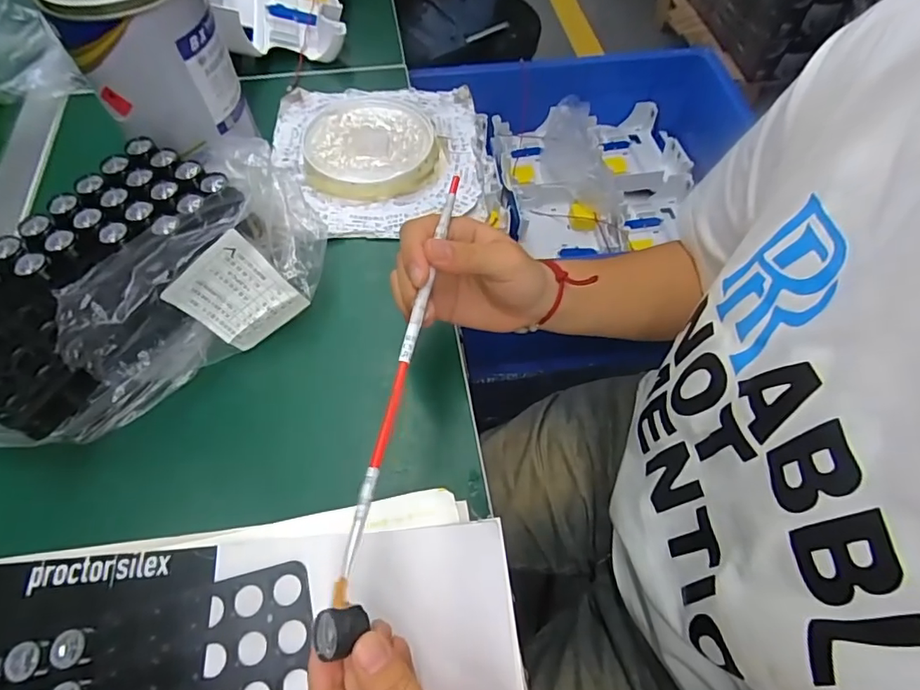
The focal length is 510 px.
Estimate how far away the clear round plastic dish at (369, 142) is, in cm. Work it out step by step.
Edges: (301, 149), (439, 149)
Physical size parallel to the image plane ~ 12.8 cm
Size in pixels = 439 - 301 = 138 px
Distance = focal length * physical size / size in pixels = 510 * 12.8 / 138 = 47.3 cm
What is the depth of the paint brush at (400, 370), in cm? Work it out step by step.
Edges: (454, 174), (335, 609)
Physical size parallel to the image plane ~ 24.1 cm
Size in pixels = sqrt((454 - 335)**2 + (609 - 174)**2) = 451 px
Distance = focal length * physical size / size in pixels = 510 * 24.1 / 451 = 27.3 cm
